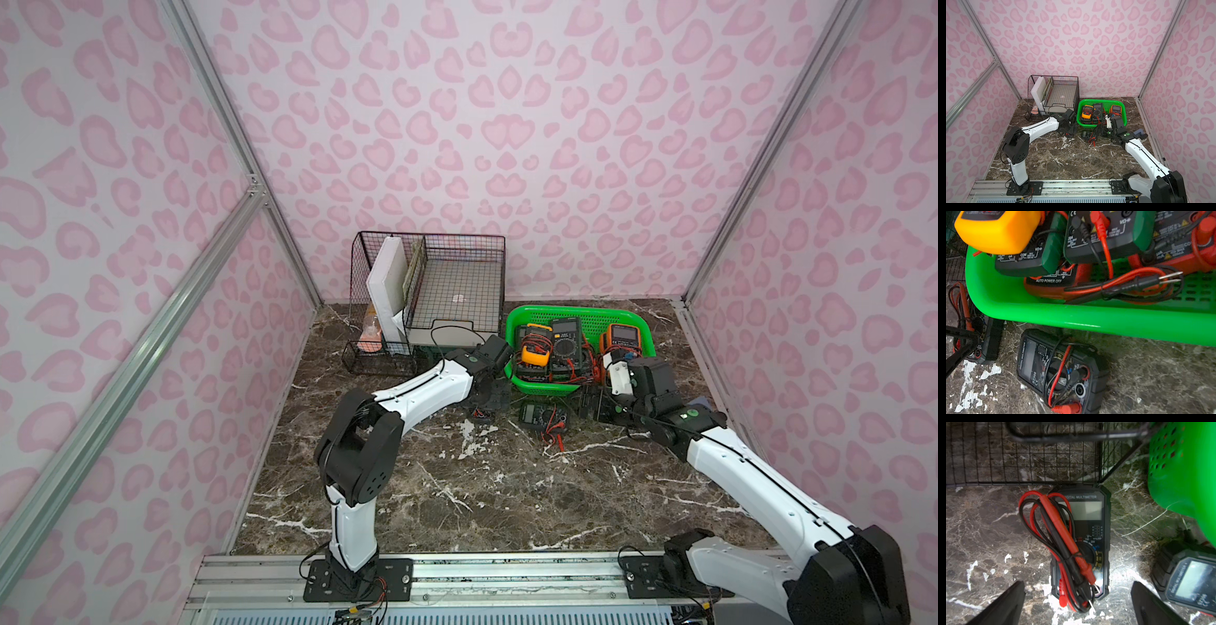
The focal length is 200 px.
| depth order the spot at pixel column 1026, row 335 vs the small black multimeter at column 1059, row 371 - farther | The spot at pixel column 1026, row 335. |
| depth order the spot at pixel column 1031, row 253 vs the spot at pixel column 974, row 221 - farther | The spot at pixel column 1031, row 253. |
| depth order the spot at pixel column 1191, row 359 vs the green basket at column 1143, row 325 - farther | The spot at pixel column 1191, row 359. |
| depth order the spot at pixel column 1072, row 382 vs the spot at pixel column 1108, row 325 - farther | The spot at pixel column 1072, row 382. |
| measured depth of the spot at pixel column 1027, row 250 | 0.204m. |
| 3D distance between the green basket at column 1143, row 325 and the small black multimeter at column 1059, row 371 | 0.096m. |
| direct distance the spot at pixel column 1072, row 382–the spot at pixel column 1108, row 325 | 0.070m. |
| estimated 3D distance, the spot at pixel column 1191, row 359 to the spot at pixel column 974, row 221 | 0.227m. |
